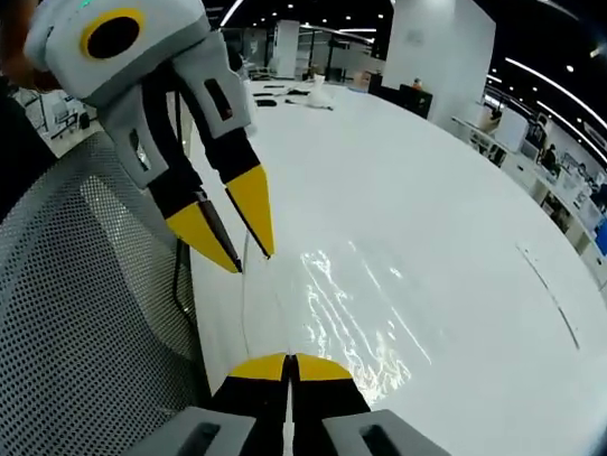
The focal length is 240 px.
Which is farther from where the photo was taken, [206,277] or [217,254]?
[206,277]

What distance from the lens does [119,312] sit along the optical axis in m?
0.133

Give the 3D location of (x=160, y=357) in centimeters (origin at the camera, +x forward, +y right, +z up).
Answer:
(14.6, -11.5, -10.6)

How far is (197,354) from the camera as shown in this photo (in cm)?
17.6

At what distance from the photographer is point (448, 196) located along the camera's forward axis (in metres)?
0.439

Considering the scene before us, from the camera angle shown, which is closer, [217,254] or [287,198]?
[217,254]

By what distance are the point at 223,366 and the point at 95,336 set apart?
10.4cm

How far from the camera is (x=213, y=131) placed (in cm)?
10.5

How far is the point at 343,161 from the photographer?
464 mm

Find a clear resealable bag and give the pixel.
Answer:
[360,306]

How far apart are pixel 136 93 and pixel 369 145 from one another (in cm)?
56.5

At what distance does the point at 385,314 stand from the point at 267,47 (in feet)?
20.488

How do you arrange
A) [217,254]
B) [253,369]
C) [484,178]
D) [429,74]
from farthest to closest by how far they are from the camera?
[429,74] > [484,178] > [217,254] > [253,369]

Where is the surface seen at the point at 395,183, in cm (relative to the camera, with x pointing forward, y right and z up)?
(43.2, 18.0, 8.8)

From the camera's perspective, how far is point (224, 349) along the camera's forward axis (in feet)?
0.564

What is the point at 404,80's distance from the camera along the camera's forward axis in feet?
7.157

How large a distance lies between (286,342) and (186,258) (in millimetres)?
145

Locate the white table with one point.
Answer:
(432, 175)

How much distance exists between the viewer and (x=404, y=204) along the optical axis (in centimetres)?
37.7
